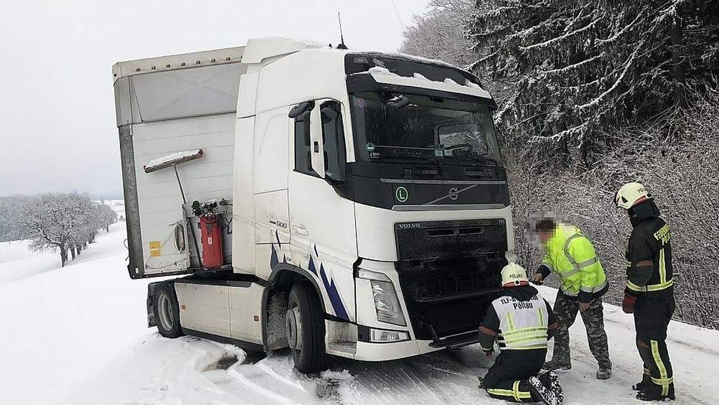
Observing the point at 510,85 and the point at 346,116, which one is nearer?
the point at 346,116

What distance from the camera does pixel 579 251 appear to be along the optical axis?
474 centimetres

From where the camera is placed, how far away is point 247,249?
6387mm

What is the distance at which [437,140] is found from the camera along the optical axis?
17.1 feet

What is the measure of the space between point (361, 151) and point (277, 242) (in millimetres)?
1639

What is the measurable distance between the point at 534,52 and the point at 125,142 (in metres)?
11.8

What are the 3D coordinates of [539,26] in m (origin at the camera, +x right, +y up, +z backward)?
(5.47, 5.35, -15.77)

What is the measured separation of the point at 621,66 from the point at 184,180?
1120 centimetres

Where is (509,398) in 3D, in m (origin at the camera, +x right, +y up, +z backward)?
(1.28, -1.66, -4.41)

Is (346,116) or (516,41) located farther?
(516,41)

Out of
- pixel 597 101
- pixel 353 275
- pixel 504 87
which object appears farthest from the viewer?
pixel 504 87

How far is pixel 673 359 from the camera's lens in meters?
5.32

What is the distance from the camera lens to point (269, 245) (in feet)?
19.6

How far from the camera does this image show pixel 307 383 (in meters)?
5.30

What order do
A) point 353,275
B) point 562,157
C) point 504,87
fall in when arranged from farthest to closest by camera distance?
point 504,87
point 562,157
point 353,275

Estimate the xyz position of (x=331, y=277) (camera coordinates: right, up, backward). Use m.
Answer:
(-0.27, -0.72, -4.99)

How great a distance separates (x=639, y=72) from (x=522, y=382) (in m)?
11.3

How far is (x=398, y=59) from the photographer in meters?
5.36

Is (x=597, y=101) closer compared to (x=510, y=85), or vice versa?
(x=597, y=101)

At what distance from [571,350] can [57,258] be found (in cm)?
8726

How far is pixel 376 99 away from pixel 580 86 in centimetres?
1094

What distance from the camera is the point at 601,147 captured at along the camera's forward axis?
14.2m

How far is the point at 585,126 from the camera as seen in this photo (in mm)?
13594
